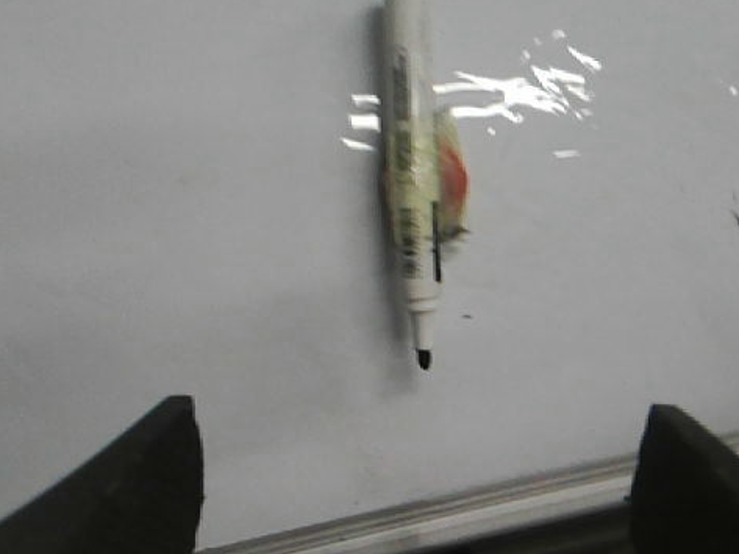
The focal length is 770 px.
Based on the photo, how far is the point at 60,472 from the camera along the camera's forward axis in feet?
0.933

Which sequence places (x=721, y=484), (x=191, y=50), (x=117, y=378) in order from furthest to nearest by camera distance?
(x=117, y=378)
(x=191, y=50)
(x=721, y=484)

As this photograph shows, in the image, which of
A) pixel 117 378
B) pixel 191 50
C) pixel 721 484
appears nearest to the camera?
pixel 721 484

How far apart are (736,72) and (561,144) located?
7.0 centimetres

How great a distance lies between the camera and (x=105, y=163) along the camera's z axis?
0.261 metres

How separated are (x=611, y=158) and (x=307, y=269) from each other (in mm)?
117

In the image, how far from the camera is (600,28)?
0.866ft

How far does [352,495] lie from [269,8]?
0.584 feet

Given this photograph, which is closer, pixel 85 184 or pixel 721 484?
pixel 721 484

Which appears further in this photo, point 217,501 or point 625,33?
point 217,501

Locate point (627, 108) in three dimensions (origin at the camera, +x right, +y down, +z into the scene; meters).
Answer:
(0.093, -0.061, 0.271)

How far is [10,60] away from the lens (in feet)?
0.825

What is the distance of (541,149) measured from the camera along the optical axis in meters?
0.271

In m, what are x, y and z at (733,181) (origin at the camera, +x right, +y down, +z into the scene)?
(0.136, -0.036, 0.281)

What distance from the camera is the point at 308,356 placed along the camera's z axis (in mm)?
282

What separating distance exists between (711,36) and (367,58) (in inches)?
4.91

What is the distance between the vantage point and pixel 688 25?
26.6cm

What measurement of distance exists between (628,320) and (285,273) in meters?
0.131

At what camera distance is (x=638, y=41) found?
0.873 feet

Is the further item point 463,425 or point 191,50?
point 463,425

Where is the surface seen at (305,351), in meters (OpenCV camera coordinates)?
(-0.023, 0.027, 0.281)

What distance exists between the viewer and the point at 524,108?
0.877ft

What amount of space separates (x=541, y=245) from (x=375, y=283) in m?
0.062
